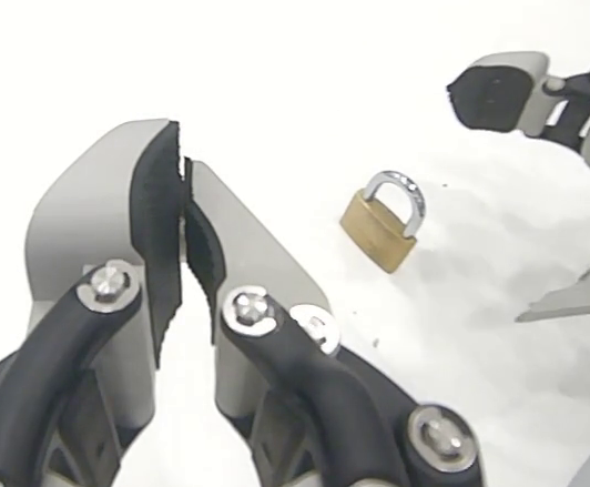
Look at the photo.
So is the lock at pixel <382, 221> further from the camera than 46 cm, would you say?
Nope
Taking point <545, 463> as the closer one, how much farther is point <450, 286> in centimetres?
Approx. 4.7 cm
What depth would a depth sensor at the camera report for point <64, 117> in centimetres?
Approx. 34.9 cm
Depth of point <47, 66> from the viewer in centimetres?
Approx. 37.0 cm
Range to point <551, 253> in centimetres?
Approx. 38.3 cm
